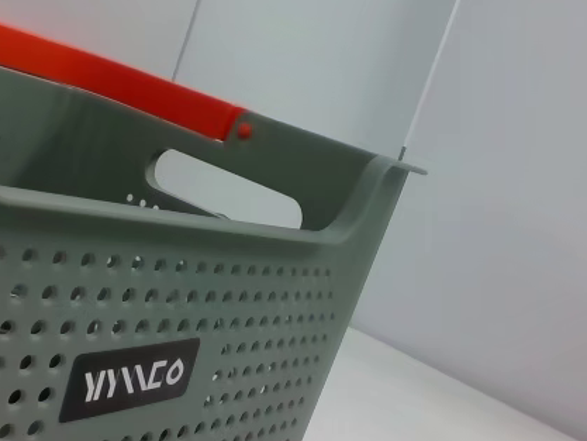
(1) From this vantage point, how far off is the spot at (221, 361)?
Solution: 31.2 cm.
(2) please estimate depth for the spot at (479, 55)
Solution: 90.9 cm.
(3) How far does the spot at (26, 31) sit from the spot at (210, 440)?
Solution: 28.4 cm.
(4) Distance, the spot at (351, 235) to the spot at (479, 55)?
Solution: 61.8 cm.
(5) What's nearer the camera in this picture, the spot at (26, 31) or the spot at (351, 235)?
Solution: The spot at (351, 235).
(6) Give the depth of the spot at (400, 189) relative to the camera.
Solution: 38.1 cm.
